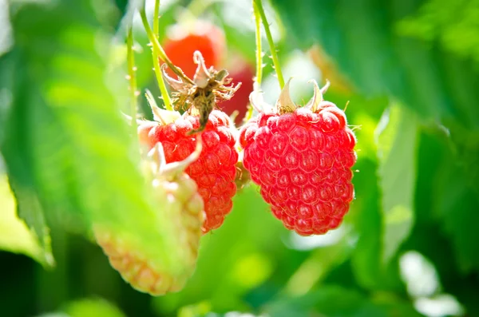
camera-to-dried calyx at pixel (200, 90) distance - 171 millimetres.
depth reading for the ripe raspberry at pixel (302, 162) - 175 millimetres.
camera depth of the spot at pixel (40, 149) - 123 millimetres.
